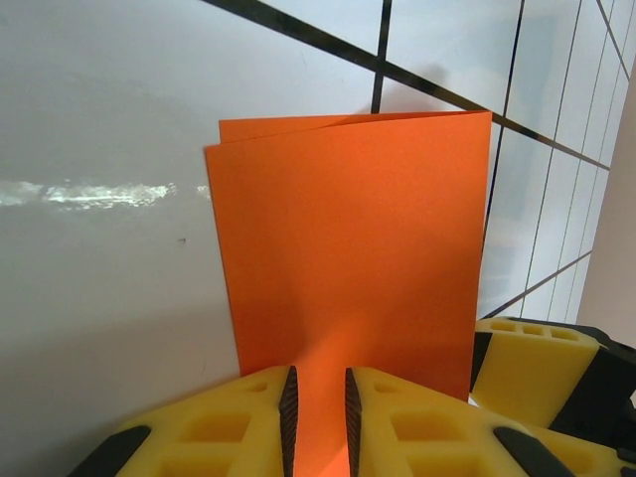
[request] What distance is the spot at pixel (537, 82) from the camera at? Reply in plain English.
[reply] Close to 20.2 centimeters.
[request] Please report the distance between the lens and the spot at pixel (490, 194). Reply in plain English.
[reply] 18.1 centimeters, roughly.
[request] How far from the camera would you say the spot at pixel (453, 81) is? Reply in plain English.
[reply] Maybe 13.4 centimeters.
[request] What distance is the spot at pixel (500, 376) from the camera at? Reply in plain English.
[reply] It's roughly 16.9 centimeters from the lens.
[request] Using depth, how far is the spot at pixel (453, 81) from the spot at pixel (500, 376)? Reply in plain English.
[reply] Around 12.3 centimeters.
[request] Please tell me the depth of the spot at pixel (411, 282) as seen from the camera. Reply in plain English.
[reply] About 11.4 centimeters from the camera.
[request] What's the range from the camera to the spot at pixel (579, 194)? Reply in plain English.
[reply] 35.1 centimeters or so.
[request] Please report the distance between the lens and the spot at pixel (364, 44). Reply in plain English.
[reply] I'd say 9.6 centimeters.
